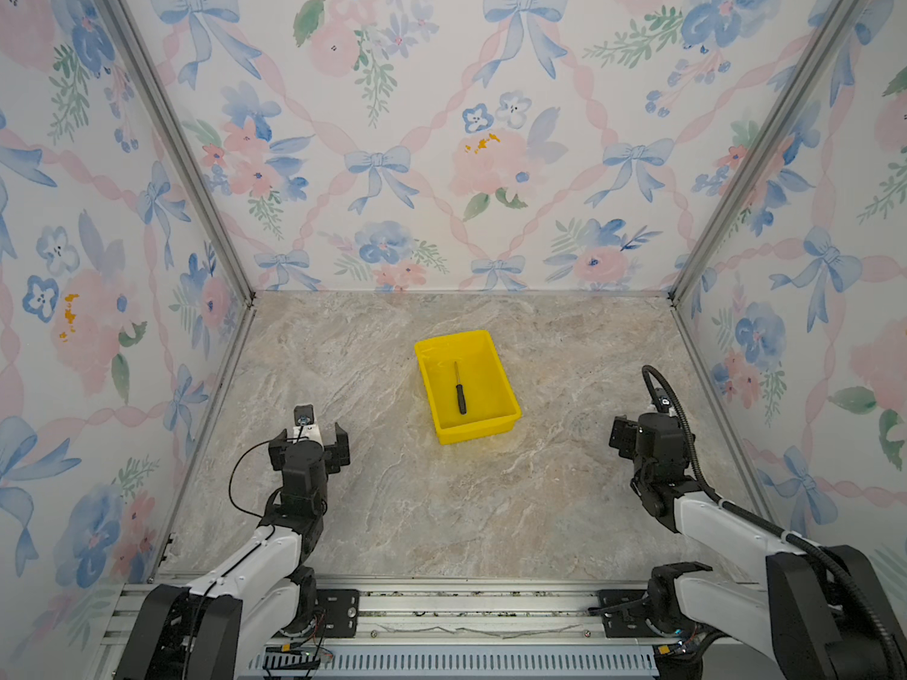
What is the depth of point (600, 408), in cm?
100.5
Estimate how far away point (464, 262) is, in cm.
118.4
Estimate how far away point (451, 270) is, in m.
1.21
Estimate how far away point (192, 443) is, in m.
1.01
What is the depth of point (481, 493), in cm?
89.0
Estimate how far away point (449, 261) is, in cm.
118.1
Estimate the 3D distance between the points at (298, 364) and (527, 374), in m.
0.55
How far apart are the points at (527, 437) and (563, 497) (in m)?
0.14
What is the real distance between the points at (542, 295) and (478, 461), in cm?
51.7
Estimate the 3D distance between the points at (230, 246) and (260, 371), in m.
0.33
